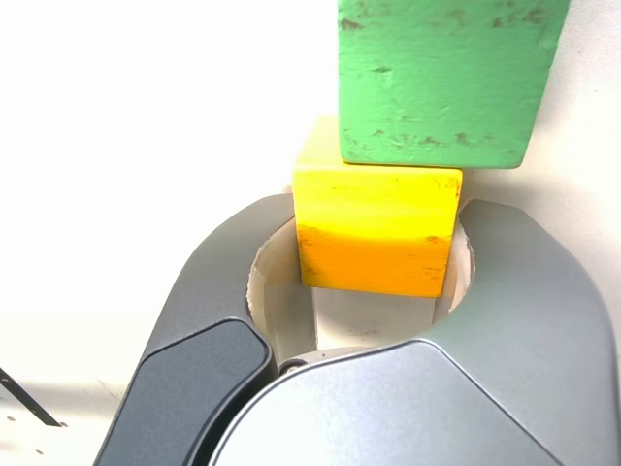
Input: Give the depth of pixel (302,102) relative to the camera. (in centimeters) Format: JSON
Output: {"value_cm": 12.4}
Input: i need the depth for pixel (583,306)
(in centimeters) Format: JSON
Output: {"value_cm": 6.7}
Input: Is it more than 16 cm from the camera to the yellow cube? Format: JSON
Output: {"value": false}
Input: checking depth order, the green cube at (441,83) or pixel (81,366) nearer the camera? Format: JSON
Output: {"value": "green cube at (441,83)"}
